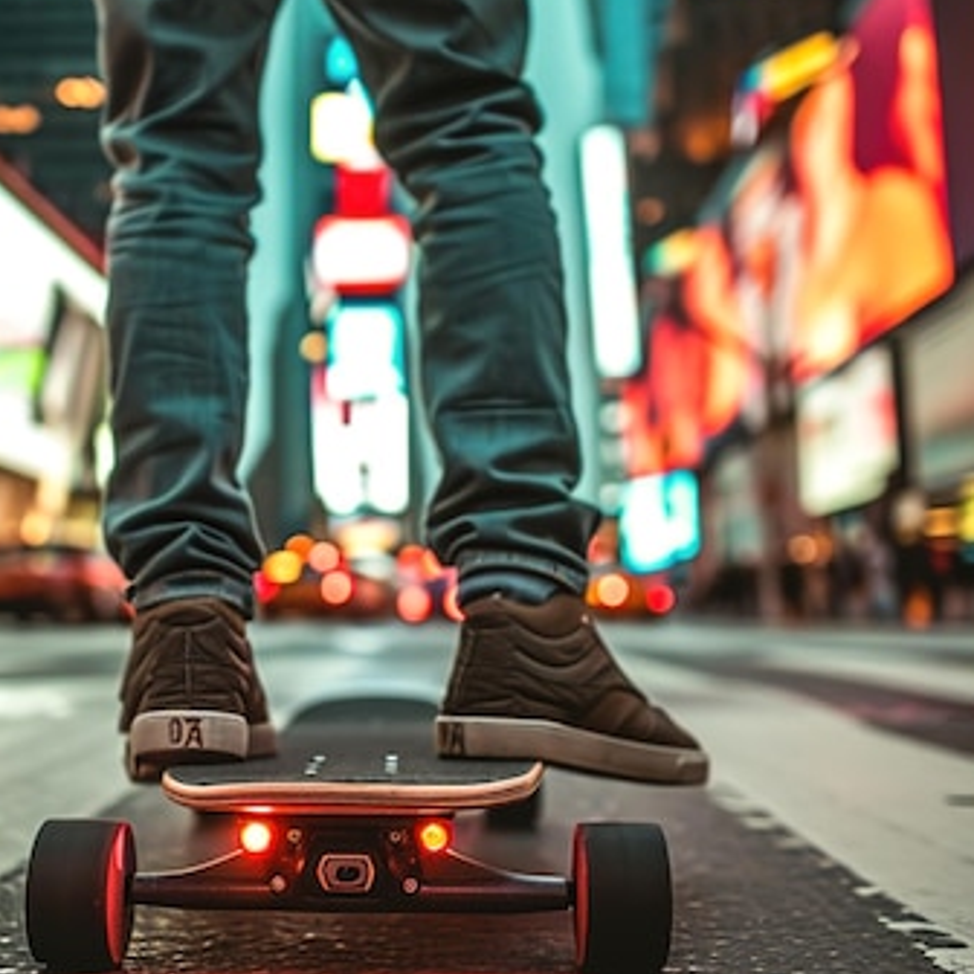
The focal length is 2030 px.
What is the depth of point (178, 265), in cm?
164.7
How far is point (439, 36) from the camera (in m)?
1.649
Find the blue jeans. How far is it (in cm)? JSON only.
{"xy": [439, 128], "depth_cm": 167.7}
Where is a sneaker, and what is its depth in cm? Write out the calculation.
Location: (555, 697)
Endpoints: (459, 650), (708, 772)
Span in pixels = sqrt((708 - 459)^2 + (772 - 650)^2) = 277 px
Real span: about 20.5 cm
Distance from the camera = focal length * real span / span in pixels = 2030 * 20.5 / 277 = 150.2 cm
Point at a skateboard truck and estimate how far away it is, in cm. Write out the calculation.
Location: (352, 879)
Endpoints: (27, 879), (671, 885)
Span in pixels = sqrt((671 - 27)^2 + (885 - 879)^2) = 644 px
Real span: about 39.6 cm
Distance from the camera = focal length * real span / span in pixels = 2030 * 39.6 / 644 = 124.8 cm
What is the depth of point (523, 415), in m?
1.615
